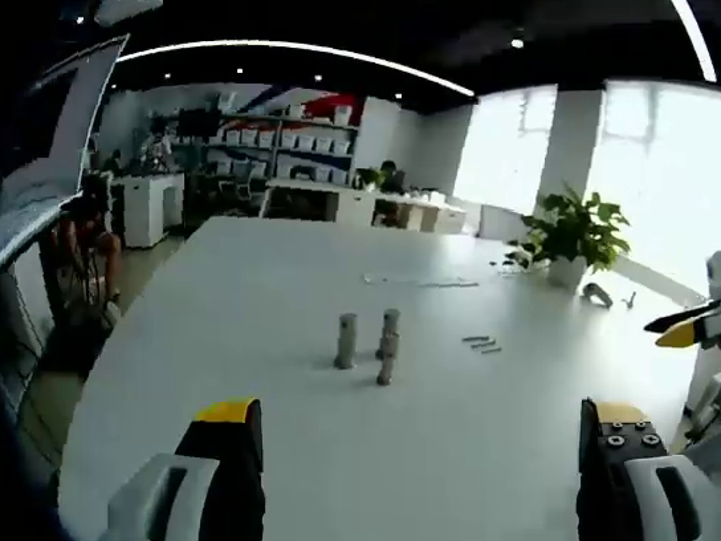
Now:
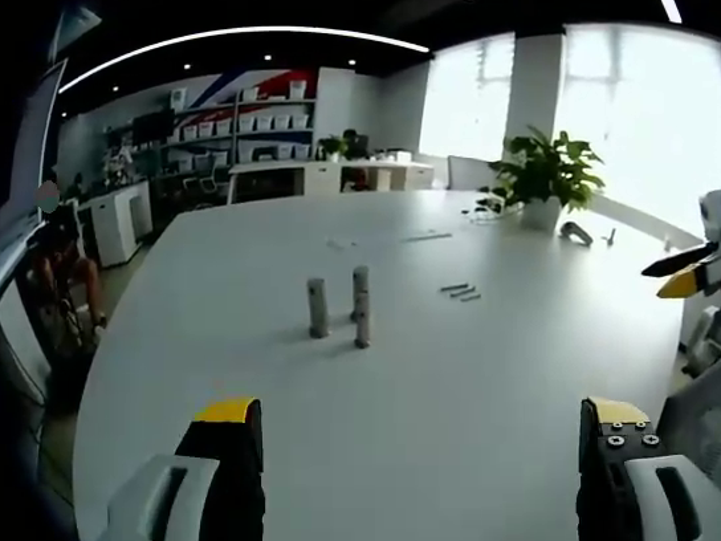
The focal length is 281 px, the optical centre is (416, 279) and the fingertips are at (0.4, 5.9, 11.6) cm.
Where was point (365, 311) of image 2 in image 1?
[393, 352]
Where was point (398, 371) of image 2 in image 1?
[416, 412]
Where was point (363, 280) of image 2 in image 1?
[393, 322]
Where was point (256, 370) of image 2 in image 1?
[273, 387]
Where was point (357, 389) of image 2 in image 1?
[375, 423]
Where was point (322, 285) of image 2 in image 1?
[354, 320]
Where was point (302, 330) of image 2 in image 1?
[326, 359]
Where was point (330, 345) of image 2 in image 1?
[352, 377]
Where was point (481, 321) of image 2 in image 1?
[499, 374]
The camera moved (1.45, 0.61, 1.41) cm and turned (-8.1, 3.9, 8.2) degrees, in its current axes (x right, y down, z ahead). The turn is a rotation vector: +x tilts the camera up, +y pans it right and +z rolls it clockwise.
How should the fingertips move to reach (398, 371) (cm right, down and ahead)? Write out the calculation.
Match in image 1: (416, 412)
Lens distortion: too large to triangulate
Estimated depth: about 26.6 cm
Right of the camera: about -1.8 cm
Down from the camera: about 9.1 cm
Offset = (right, down, depth) - fingertips = (-1.8, 9.1, 26.6) - (0.4, 5.9, 11.6) = (-2.2, 3.2, 15.0) cm
Is that point where the fingertips would close? no
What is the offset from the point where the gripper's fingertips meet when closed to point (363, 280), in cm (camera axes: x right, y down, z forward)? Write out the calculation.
Match in image 1: (393, 322)
Lens distortion: small
Corrected for the turn = (393, 322) rotated by (8.1, -3.9, -8.2) degrees = (378, 286)
Parallax in x = 378 - 363 = 15 px
Pixels from centre = 378 - 416 = -38 px
Depth = (focal length * move right - pixels from centre * move ahead) / parallax = (281 * 1.45 - (-38) * 1.41) / 15 = (407.45 - (-53.58)) / 15 = 461.03 / 15 = 30.7 cm
Right of the camera = (x - centre x) * depth / focal length = (363 - 416) * 30.7 / 281 = -5.8 cm
Down from the camera = (y - centre y) * depth / focal length = (280 - 279) * 30.7 / 281 = 0.1 cm
Offset = (right, down, depth) - fingertips = (-5.8, 0.1, 30.7) - (0.4, 5.9, 11.6) = (-6.2, -5.8, 19.1) cm
Is that point where the fingertips would close? no
